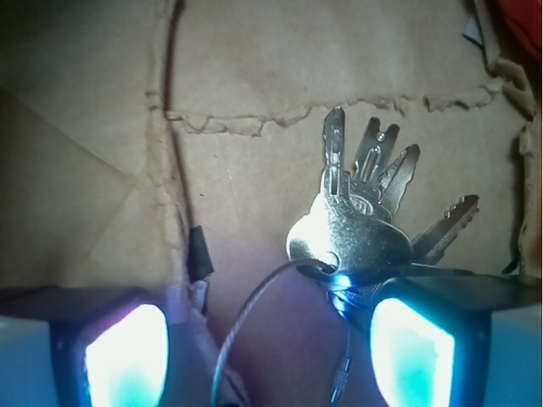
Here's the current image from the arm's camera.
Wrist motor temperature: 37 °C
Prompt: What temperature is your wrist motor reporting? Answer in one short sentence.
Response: My wrist motor is reporting 37 °C.

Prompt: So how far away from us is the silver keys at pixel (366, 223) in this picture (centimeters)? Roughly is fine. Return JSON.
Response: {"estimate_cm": 8}

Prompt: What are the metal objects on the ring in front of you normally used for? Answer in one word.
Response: Unlocking

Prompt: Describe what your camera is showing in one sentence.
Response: A bunch of metal keys on a thin wire loop lies on worn brown cardboard, with my two brightly lit gripper fingers at the bottom of the view.

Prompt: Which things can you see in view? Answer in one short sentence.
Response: I can see a bunch of silver keys on a wire loop, torn brown cardboard, and two glowing gripper fingers.

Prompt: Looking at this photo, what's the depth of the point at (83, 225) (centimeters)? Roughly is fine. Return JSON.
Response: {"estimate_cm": 8}

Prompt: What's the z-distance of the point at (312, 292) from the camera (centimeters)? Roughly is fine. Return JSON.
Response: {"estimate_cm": 8}

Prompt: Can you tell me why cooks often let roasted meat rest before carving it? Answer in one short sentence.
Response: Resting helps the meat hold on to its juices when it is cut.

